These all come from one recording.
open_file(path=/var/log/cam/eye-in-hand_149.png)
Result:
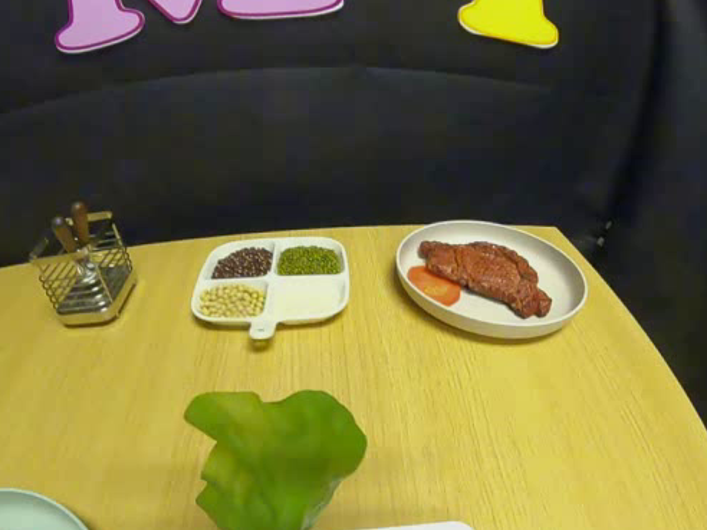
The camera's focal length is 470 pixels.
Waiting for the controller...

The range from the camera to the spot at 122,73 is 52.8 cm.
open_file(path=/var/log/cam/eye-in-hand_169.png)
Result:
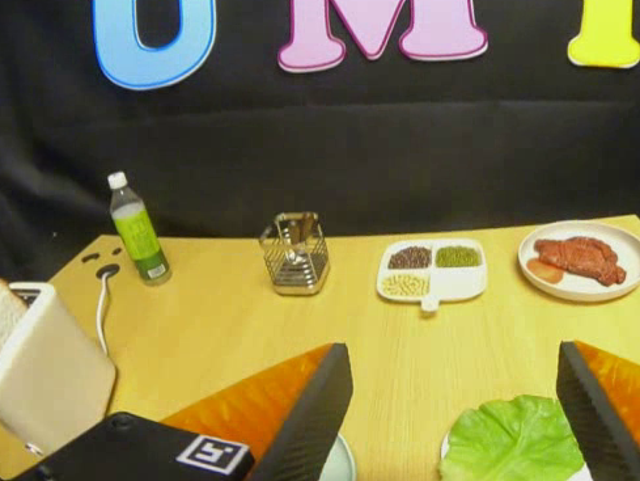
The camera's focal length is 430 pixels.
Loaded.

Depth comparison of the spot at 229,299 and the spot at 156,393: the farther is the spot at 229,299.
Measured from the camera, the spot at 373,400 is 44.8 cm away.
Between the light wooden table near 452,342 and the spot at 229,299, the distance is 35.9 cm.
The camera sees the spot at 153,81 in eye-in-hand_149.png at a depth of 54.5 cm.
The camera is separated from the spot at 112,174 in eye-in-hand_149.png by 60.4 cm.
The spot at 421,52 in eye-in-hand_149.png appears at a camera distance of 58.3 cm.
